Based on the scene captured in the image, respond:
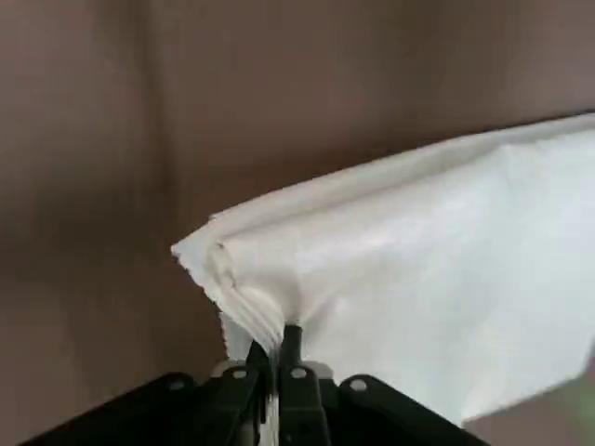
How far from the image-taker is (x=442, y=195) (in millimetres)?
183

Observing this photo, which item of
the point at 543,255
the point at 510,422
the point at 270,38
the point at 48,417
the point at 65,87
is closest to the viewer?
the point at 65,87

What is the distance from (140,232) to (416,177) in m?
0.14

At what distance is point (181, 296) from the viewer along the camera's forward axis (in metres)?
0.19

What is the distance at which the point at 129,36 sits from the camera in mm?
146

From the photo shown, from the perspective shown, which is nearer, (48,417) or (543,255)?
(48,417)

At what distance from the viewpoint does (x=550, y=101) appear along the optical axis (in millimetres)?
229

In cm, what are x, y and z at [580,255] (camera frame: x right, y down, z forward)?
(18.8, 1.8, 23.8)

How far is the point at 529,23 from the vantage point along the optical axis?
0.21m

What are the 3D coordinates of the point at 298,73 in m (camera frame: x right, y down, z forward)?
(0.000, -0.075, 0.175)

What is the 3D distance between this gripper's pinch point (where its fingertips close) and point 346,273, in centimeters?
4.8

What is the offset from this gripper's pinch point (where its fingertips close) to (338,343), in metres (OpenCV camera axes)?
(0.030, 0.012, 0.041)

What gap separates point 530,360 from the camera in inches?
10.62

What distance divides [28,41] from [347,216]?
144 mm

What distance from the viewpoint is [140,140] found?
0.526 ft

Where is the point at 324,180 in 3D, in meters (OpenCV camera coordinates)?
(0.012, -0.023, 0.172)

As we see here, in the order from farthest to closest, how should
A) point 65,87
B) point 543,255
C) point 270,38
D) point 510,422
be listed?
point 510,422
point 543,255
point 270,38
point 65,87

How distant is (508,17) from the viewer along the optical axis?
7.91 inches

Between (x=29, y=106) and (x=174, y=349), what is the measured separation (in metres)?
0.14

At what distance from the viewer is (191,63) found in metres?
0.16

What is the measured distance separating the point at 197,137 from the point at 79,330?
0.11m

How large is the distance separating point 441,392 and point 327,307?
13.0 cm

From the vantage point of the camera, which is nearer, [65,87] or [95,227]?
[65,87]

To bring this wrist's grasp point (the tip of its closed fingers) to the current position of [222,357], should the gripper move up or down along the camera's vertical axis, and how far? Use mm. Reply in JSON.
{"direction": "down", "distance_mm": 27}

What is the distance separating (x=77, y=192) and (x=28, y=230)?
0.087 ft

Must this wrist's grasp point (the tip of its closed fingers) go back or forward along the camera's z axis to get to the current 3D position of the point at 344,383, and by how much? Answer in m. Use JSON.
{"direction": "back", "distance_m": 0.049}
